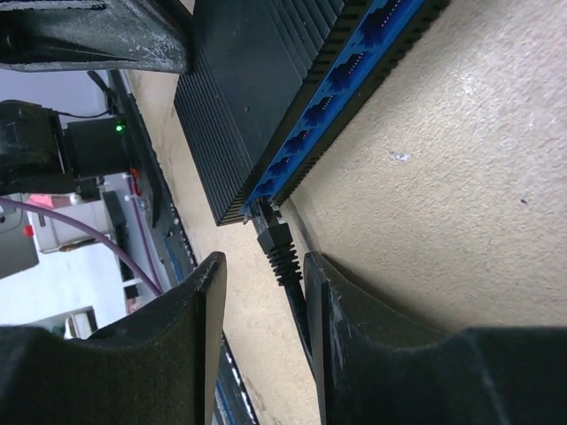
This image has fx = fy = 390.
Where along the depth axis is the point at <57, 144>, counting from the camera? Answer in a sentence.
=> The range from the camera to the point at <57, 144> is 38.2cm.
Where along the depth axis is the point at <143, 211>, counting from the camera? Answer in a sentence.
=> The range from the camera to the point at <143, 211> is 49.7cm.
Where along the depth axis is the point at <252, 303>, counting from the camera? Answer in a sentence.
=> The range from the camera to the point at <252, 303> is 22.9cm.
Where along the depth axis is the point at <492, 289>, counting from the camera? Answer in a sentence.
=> The range from the camera to the point at <492, 289> is 8.7cm.
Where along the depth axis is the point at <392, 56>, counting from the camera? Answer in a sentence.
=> The range from the camera to the point at <392, 56> is 9.1cm.
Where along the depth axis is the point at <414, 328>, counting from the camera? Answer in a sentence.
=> The range from the camera to the point at <414, 328> is 7.6cm.
